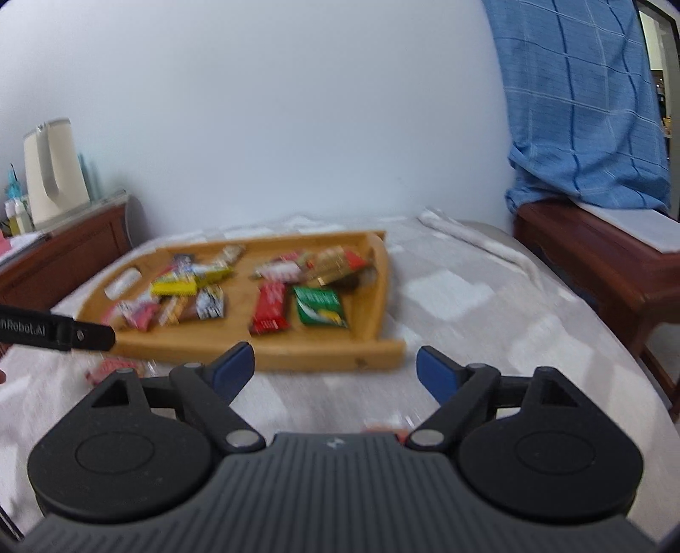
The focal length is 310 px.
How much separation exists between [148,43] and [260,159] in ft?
1.518

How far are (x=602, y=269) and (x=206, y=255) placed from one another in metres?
0.564

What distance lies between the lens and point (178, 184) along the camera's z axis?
708 millimetres

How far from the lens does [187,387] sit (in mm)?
75

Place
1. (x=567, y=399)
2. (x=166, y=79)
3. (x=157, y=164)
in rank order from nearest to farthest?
(x=567, y=399) → (x=166, y=79) → (x=157, y=164)

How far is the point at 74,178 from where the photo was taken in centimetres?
51.9

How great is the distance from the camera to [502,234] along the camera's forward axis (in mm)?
535

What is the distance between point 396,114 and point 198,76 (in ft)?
1.508

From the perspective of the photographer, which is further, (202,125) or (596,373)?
(202,125)

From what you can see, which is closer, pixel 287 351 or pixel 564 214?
pixel 287 351

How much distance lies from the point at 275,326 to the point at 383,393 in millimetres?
110

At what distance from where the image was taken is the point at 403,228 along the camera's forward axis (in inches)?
21.86

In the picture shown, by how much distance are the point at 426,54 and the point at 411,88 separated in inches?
3.40

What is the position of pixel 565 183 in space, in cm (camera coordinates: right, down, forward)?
(43.4, -16.4, 47.0)

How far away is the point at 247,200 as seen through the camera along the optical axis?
711 mm

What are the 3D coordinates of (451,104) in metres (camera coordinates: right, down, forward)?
(0.240, -0.344, 0.565)

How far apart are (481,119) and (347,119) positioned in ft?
0.941

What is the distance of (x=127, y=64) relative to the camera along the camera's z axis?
564mm

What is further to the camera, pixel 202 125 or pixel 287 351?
pixel 202 125

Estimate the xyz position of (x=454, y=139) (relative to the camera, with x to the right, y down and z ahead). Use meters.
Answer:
(0.252, -0.277, 0.599)

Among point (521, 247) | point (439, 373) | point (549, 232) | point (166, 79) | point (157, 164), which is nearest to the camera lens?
point (439, 373)

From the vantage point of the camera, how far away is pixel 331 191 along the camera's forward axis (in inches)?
26.92

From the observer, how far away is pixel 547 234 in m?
0.447
